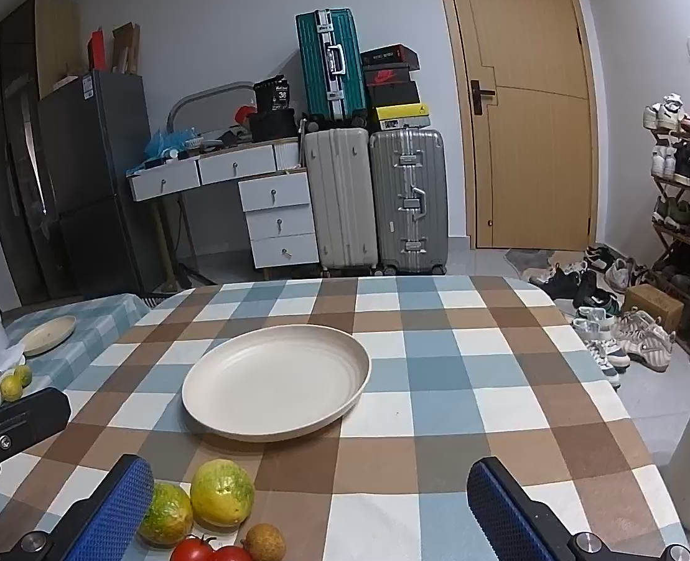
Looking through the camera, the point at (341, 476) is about 0.26 m away.
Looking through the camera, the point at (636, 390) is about 0.91 m away.
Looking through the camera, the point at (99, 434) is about 0.32 m away.
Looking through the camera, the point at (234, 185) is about 2.16 m away.
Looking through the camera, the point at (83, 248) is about 1.89 m away.
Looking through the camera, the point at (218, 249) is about 2.31 m away.
